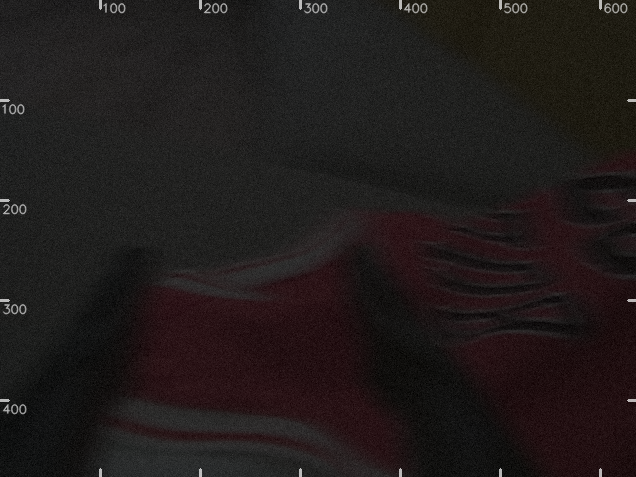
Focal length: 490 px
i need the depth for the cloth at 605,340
Around 23.3 centimeters
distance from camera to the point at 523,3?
Around 136.8 centimeters
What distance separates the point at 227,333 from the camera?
Around 20.2 centimeters
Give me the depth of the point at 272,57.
Around 119.0 centimeters
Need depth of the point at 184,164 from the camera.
Around 36.4 centimeters
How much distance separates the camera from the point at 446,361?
Around 7.9 centimeters
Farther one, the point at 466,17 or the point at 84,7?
The point at 84,7
